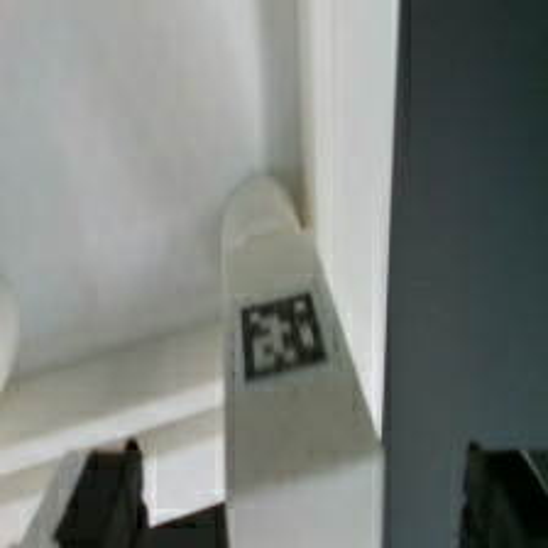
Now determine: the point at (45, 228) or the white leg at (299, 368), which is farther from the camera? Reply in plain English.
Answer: The point at (45, 228), it's more distant.
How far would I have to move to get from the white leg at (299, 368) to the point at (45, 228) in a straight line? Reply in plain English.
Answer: Roughly 0.113 m.
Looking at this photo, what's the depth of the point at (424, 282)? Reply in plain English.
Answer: Somewhere near 0.188 m.
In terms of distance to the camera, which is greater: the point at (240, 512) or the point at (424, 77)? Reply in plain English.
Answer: The point at (424, 77) is further away.
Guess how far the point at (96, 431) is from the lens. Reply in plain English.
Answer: It's 0.150 m away.
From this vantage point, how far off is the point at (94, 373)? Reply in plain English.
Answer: 0.165 m, roughly.
